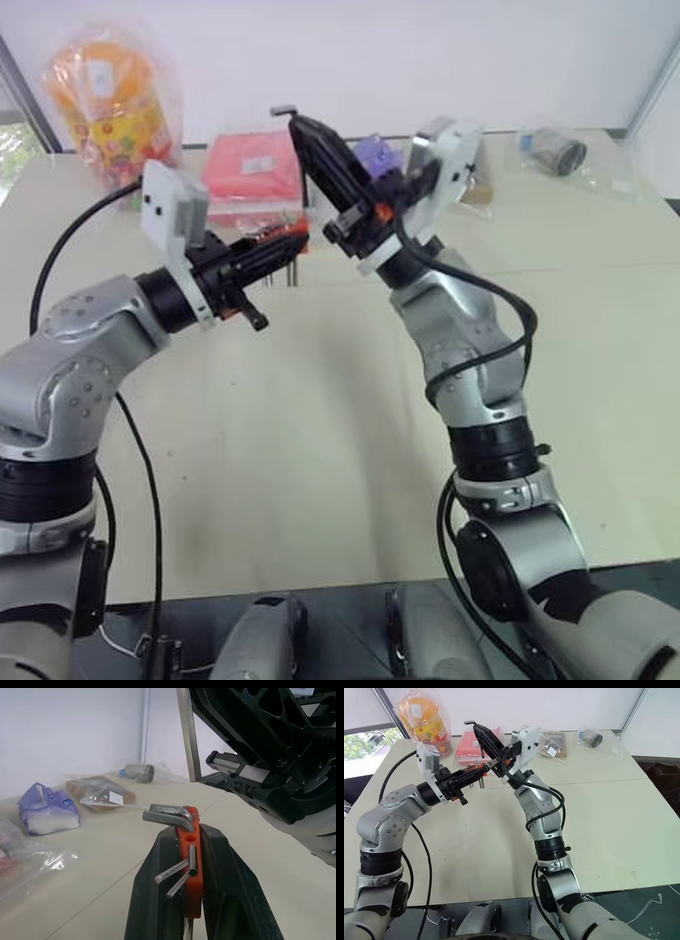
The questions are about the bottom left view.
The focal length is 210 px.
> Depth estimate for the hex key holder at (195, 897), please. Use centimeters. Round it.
7 cm
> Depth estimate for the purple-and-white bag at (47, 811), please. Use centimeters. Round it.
39 cm
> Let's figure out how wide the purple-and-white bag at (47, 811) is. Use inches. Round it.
4 in
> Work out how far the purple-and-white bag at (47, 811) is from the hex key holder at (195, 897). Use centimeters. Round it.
40 cm
